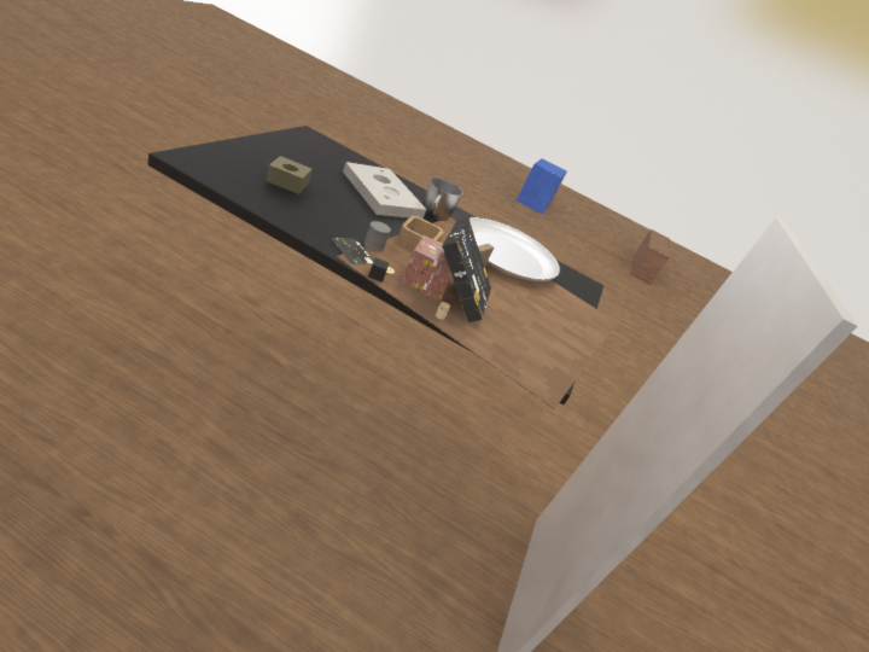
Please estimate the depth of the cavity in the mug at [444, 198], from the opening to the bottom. 7.1 centimeters
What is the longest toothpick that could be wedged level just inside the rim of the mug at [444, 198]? 8.3 centimeters
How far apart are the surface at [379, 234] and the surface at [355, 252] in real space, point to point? 5.9 centimeters
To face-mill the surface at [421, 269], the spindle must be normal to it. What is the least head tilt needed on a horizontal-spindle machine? 0 deg
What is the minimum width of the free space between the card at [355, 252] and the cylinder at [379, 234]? 0.9 centimeters
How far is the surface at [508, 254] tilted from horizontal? 0 deg
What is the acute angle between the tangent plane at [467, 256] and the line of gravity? 40 deg
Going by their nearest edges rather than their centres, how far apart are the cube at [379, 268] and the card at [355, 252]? 2.1 centimeters
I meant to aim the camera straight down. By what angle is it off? 58 deg
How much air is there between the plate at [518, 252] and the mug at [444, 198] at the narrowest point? 3.7 centimeters
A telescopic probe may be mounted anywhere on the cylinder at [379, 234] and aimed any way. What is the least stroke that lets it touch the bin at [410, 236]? 4.6 centimeters
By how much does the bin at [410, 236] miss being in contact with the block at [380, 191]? 6.9 centimeters
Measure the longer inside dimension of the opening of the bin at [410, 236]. 7.2 centimeters
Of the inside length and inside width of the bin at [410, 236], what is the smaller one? 6.3 centimeters
